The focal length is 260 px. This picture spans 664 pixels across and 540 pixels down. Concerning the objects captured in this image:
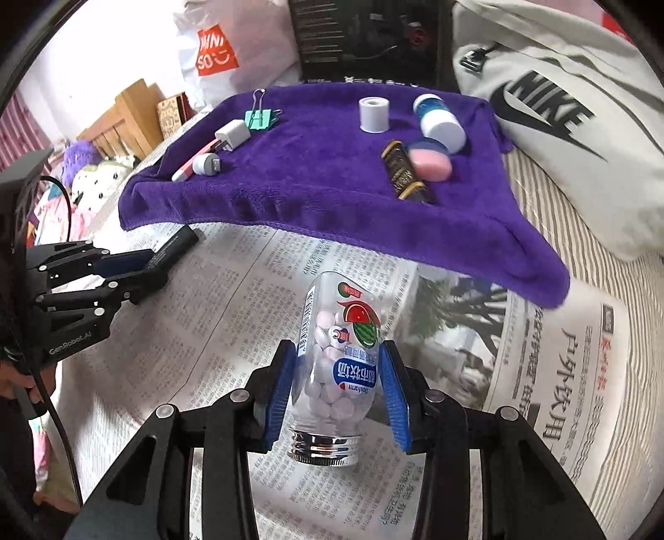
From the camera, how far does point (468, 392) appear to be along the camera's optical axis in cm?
11.0

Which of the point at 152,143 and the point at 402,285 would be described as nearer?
the point at 402,285

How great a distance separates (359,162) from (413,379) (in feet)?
0.579

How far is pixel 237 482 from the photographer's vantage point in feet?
0.141

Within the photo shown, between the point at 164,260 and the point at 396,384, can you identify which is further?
the point at 164,260

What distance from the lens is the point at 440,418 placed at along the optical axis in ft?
0.214

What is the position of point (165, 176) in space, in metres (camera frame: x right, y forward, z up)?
(-0.188, 0.216, 0.117)

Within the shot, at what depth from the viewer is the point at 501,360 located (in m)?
0.113

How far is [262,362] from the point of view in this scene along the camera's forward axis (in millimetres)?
131

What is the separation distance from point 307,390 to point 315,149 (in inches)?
8.12

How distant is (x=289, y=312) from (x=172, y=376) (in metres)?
0.089

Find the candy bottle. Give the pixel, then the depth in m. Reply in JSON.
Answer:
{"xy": [338, 353], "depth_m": 0.099}

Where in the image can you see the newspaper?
(560, 374)

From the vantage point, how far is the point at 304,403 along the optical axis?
0.093 m

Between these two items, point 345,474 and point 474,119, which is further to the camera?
point 474,119

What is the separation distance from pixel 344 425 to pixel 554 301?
0.454 feet

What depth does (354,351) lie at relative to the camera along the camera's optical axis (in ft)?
0.332

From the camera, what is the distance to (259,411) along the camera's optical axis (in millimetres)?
71

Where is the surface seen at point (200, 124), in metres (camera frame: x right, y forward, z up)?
(-0.175, 0.247, 0.203)
